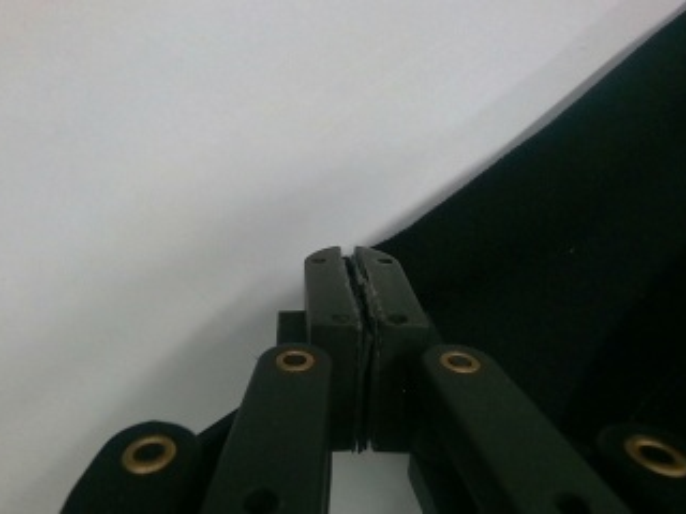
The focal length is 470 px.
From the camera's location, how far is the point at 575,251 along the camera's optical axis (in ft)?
0.58

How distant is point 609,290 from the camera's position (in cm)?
17.2

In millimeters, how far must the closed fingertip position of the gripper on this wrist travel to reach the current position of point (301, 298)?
42

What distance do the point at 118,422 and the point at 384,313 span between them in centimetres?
9.3

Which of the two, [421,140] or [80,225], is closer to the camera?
[80,225]

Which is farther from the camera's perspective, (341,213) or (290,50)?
(290,50)

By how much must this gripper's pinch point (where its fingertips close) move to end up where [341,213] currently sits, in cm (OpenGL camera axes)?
(-0.1, 2.3, -5.4)

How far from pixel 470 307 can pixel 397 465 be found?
0.205 feet

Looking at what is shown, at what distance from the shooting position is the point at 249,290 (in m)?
0.15

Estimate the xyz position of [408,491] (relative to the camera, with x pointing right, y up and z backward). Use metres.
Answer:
(0.018, -0.064, -0.127)

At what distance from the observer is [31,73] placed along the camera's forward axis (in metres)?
0.18

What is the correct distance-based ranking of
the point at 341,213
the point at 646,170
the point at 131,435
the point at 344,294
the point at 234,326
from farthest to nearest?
the point at 646,170, the point at 341,213, the point at 234,326, the point at 344,294, the point at 131,435

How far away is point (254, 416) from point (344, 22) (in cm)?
19.9

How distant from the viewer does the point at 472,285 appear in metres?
0.17

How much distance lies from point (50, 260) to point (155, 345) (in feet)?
0.16

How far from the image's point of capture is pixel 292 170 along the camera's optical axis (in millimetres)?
175

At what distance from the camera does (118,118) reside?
0.18 m

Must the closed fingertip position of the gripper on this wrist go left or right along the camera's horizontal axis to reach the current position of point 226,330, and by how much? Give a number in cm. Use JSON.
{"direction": "left", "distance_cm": 3.8}

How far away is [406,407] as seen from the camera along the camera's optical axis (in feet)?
0.27

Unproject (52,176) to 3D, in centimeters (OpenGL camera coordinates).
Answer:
(-10.8, 3.0, -16.4)

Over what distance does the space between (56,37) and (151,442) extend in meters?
0.21

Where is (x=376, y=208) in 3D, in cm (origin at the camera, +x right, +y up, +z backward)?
(1.2, 1.7, -17.0)

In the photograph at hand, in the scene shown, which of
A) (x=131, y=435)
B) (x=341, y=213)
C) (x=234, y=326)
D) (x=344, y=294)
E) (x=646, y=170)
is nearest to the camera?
(x=131, y=435)

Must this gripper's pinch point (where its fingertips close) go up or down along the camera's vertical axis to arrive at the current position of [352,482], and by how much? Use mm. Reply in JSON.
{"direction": "down", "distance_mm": 53}

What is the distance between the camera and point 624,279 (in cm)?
17.4

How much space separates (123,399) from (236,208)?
0.07 metres

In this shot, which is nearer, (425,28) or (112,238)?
(112,238)
